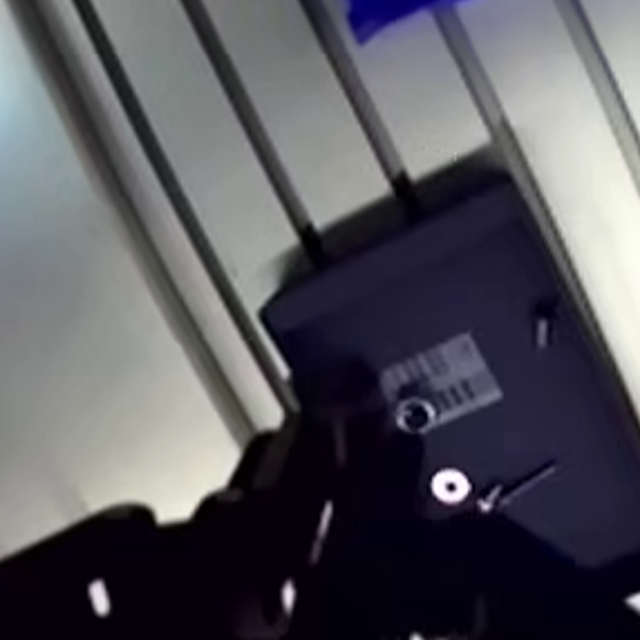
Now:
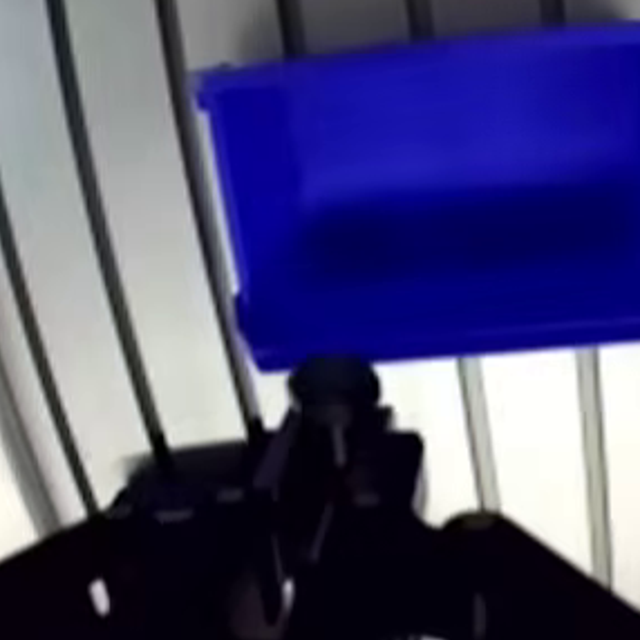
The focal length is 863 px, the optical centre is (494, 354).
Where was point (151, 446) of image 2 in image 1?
[299, 238]
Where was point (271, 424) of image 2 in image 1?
[414, 167]
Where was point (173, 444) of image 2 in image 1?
[320, 225]
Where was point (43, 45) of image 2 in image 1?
out of view
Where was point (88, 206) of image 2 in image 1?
[191, 16]
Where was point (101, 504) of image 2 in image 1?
[258, 325]
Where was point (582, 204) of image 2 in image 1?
out of view
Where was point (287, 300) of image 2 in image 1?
[398, 1]
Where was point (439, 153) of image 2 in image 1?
out of view
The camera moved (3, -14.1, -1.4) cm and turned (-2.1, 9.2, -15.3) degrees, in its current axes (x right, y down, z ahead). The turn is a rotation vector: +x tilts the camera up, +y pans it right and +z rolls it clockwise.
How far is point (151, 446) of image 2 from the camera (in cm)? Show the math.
Match in image 1: (299, 238)
Lens distortion: too large to triangulate
Estimated depth ≈ 38.0 cm
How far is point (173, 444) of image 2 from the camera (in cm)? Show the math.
Match in image 1: (320, 225)
Lens distortion: too large to triangulate
Estimated depth ≈ 37.7 cm
